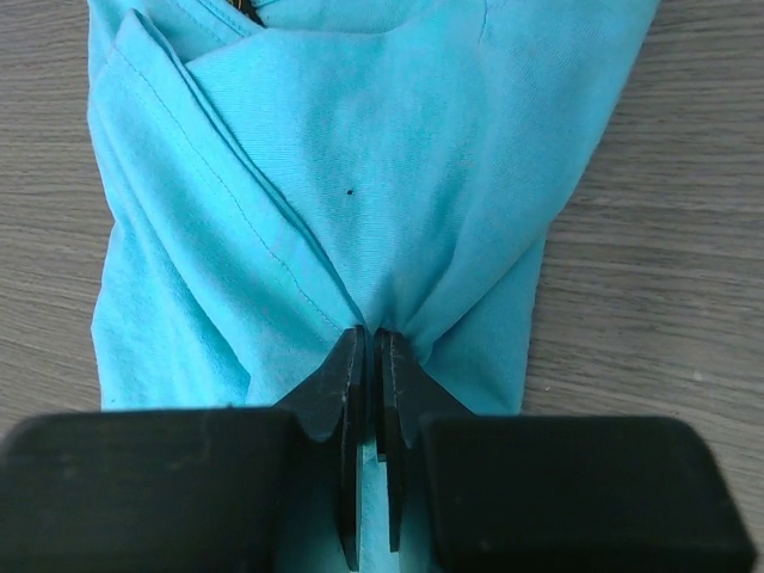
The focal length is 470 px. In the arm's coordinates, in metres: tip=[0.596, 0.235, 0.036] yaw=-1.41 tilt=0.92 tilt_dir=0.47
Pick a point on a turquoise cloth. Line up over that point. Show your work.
Turquoise cloth: at (349, 164)
Where the gripper would land: (386, 338)
Gap right in the picture ≈ -0.004 m
Gap up in the picture ≈ 0.054 m
Picture right, in the arm's axes = (cos(yaw), sin(yaw)) = (cos(-1.41), sin(-1.41)) = (0.160, -0.987)
Picture up, in the arm's axes = (-sin(yaw), cos(yaw)) = (0.987, 0.160)
Move = gap right × picture right + gap up × picture up = -0.004 × (0.160, -0.987) + 0.054 × (0.987, 0.160) = (0.053, 0.013) m
Target = tip + move = (0.596, 0.235) + (0.053, 0.013) = (0.649, 0.248) m
Distance to move = √(0.053² + 0.013²) = 0.055 m
Already lined up (within 0.02 m)? 0.055 ≥ 0.02, so no
